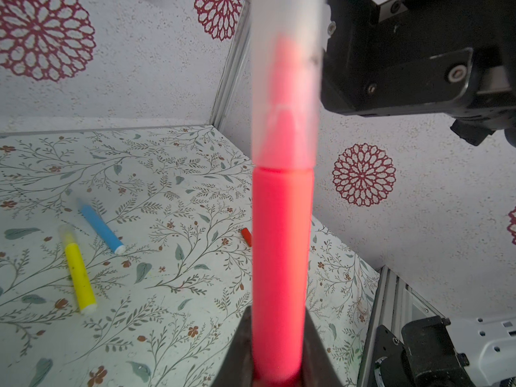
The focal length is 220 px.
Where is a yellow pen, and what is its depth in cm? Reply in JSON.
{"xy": [85, 295], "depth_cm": 27.0}
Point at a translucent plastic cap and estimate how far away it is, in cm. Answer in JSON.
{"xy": [286, 53], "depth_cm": 4.4}
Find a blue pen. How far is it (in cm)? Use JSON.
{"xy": [91, 216], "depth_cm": 34.5}
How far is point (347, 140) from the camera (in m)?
0.617
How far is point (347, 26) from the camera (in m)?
0.115
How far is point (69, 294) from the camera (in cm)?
27.4
